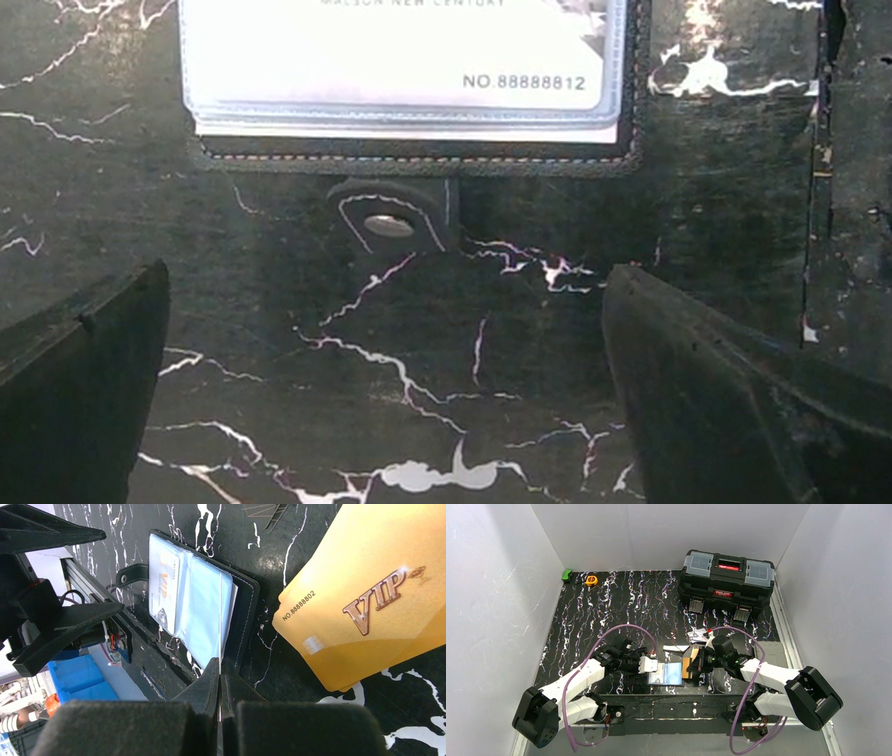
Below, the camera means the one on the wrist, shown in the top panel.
Hey, which is nearer the camera, the surface at column 301, row 41 or the surface at column 631, row 503? Tell me briefly.
Closer: the surface at column 301, row 41
Hey, which is nearer the camera, the surface at column 777, row 50 or the surface at column 807, row 455? Tell me briefly.
Closer: the surface at column 807, row 455
Now find how far the surface at column 176, row 144 is from the surface at column 822, row 159. Answer in inches. Roughly is fine. Answer in a sentence.
It comes to 6 inches.
How far away from the viewer does the surface at column 176, row 144 sit in inches? Roughly is fine. Answer in a sentence.
The depth is 7 inches.
Camera distance of the surface at column 822, row 159 in inches? Roughly is fine. Answer in a sentence.
The camera is 7 inches from the surface at column 822, row 159.
